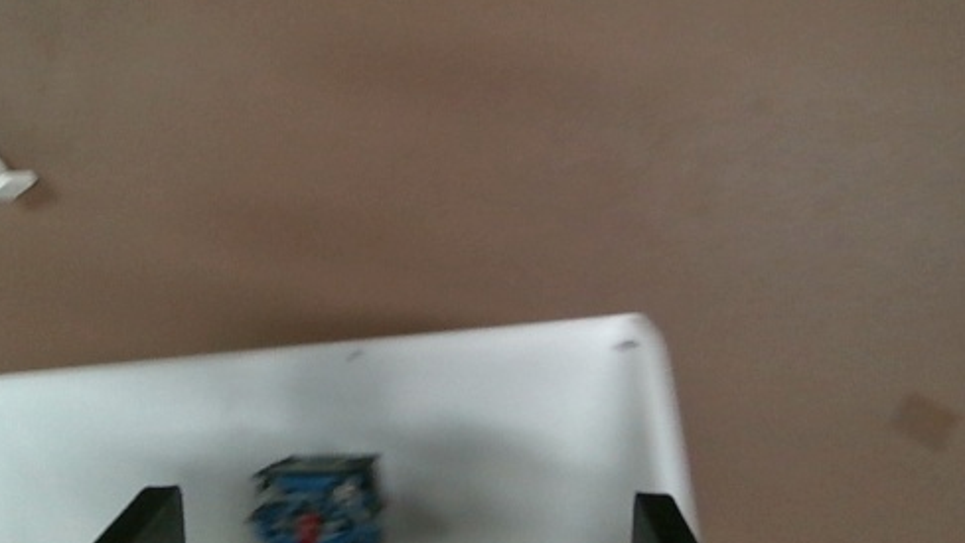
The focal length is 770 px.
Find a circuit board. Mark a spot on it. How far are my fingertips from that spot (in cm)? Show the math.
Where the fingertips would meet: pixel (414, 506), depth ≈ 16.4 cm
Circuit board: pixel (316, 528), depth ≈ 24.6 cm
Forward = object depth - fingertip depth = 24.6 - 16.4 = 8.2 cm
Right of the fingertips ≈ -3.7 cm
Down from the fingertips ≈ 3.7 cm
Total distance = √(forward² + right² + down²) = √(8.2² + (-3.7)² + 3.7²) = 9.7 cm
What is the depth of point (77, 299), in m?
0.51
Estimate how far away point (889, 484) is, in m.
0.42
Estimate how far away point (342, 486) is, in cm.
25.2
